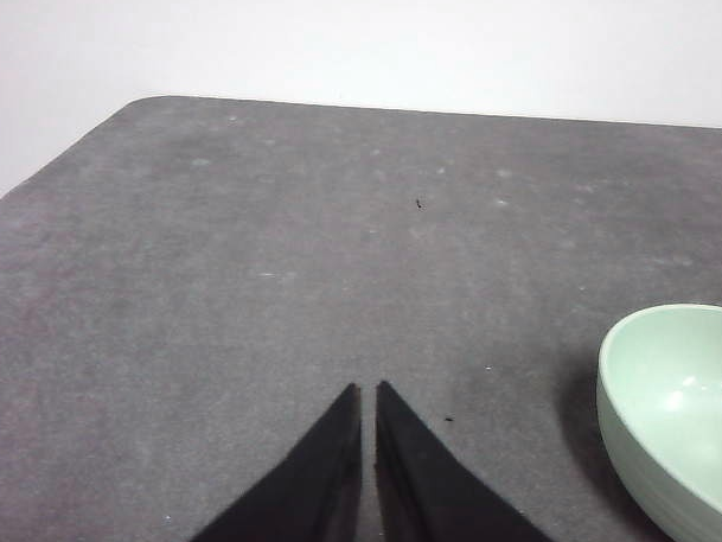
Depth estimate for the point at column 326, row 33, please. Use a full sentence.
The depth of the point at column 326, row 33 is 66.1 centimetres.
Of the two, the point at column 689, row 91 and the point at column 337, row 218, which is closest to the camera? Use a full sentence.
Between the point at column 689, row 91 and the point at column 337, row 218, the one that comes first in depth is the point at column 337, row 218.
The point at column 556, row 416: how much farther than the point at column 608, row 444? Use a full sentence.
With the point at column 608, row 444 set to zero depth, the point at column 556, row 416 sits at 5.4 centimetres.
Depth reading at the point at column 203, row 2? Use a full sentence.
The camera depth at the point at column 203, row 2 is 64.5 centimetres.
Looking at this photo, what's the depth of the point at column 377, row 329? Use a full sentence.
In camera coordinates, the point at column 377, row 329 has a depth of 33.0 centimetres.
